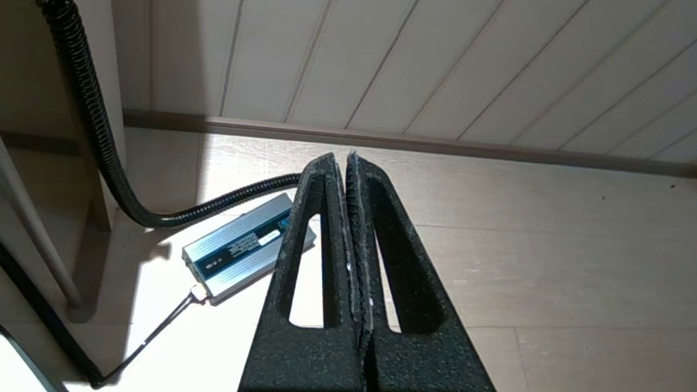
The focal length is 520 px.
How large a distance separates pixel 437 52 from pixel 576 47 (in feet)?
0.735

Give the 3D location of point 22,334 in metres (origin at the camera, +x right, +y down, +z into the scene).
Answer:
(-0.515, 0.219, 0.770)

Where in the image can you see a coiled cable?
[87, 99]

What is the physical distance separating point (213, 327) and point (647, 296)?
0.895m

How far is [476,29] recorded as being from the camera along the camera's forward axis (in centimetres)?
80.7

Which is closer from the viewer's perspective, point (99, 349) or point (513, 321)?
point (99, 349)

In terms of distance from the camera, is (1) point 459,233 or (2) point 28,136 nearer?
(2) point 28,136

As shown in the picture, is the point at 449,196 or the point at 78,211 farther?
the point at 449,196

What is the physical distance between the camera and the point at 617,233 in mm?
1186

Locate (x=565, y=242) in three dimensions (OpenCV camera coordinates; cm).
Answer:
(45.2, 9.7, 113.5)

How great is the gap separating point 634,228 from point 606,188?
0.104 meters

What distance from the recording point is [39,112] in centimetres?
81.0

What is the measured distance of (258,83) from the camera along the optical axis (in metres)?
0.888

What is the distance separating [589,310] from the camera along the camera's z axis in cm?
108.4

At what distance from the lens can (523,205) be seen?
1144 mm

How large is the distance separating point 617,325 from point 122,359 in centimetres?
94.1

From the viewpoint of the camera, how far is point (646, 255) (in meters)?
1.185

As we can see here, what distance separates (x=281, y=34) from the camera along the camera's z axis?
0.784 metres
